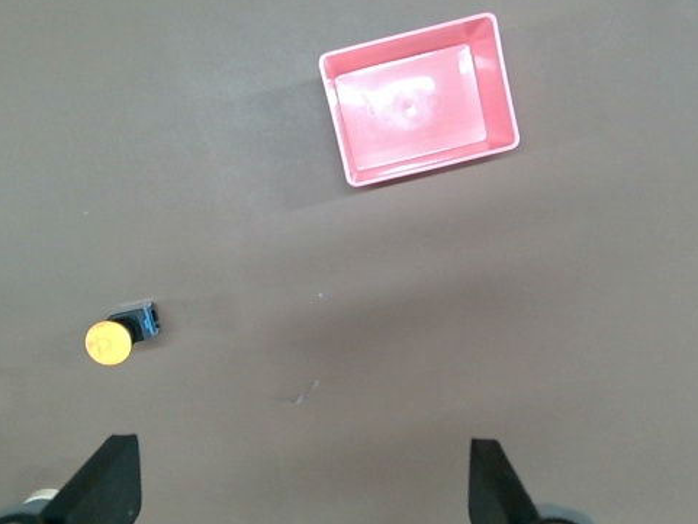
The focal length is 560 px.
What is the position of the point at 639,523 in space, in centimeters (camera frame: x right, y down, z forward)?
(30.6, 27.5, 59.4)

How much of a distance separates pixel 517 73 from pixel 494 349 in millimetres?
264

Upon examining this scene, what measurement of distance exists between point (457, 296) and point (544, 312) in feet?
0.288

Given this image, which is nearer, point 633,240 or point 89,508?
point 89,508

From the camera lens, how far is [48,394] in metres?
0.568

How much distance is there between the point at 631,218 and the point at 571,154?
0.087 m

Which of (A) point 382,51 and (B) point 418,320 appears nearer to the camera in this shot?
(A) point 382,51

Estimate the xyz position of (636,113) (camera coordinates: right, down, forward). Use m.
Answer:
(0.268, -0.138, 0.518)

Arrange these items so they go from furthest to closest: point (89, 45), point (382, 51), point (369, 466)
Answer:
point (369, 466), point (89, 45), point (382, 51)

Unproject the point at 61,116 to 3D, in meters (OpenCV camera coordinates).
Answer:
(-0.269, -0.136, 0.518)

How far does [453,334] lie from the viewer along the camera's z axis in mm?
557

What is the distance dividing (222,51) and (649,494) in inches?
24.26

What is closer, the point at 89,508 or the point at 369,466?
the point at 89,508

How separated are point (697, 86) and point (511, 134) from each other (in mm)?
202

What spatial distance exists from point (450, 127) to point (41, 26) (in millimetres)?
386

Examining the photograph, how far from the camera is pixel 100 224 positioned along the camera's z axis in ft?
1.760

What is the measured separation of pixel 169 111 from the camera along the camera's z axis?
0.517 meters

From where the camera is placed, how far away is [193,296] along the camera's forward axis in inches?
21.64

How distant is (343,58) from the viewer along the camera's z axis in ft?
1.502

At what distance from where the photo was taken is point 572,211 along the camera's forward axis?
0.534m

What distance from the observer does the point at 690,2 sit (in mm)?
499

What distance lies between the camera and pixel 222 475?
0.584m

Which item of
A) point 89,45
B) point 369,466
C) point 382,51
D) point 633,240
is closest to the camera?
point 382,51
